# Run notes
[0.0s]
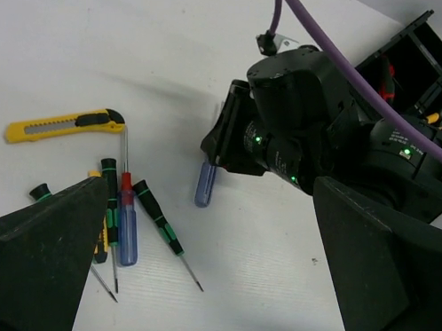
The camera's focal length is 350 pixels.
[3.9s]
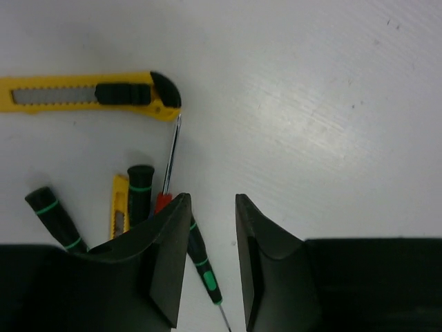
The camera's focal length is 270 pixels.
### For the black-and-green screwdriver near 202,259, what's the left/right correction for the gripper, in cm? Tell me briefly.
1.1 cm to the left to line up with the black-and-green screwdriver near 202,259.

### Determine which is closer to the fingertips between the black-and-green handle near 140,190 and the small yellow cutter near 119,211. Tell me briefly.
The closer one is the black-and-green handle.

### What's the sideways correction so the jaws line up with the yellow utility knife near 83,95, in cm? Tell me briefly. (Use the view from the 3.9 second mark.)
Estimate: 8.7 cm to the left.

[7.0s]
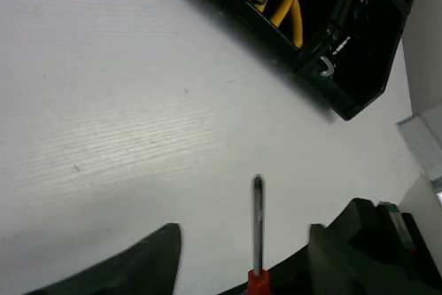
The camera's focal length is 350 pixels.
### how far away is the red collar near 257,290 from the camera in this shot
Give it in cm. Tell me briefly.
About 17.4 cm from the camera.

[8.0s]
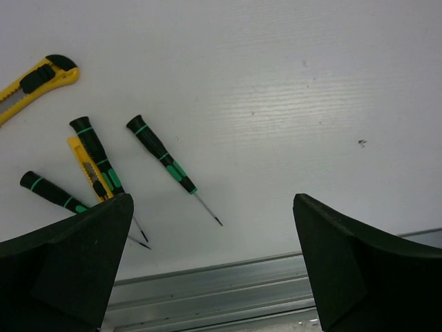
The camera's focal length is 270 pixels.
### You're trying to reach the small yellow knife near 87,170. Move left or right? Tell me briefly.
Left, judging by the image.

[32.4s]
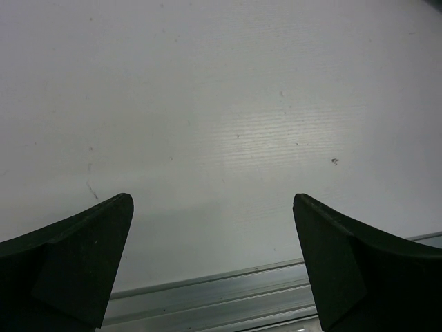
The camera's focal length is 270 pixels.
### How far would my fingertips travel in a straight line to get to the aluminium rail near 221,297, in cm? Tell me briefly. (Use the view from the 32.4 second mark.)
It's 22.7 cm.

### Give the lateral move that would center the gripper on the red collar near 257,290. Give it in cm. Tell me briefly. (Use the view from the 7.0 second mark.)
Approximately 0.6 cm to the right.

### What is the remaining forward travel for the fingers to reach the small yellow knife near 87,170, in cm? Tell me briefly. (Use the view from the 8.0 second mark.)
9.2 cm ahead.

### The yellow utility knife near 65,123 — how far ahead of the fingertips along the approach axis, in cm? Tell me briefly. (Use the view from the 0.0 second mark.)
Approx. 18.8 cm.

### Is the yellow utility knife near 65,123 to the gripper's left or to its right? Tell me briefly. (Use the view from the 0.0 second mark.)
I'm going with left.

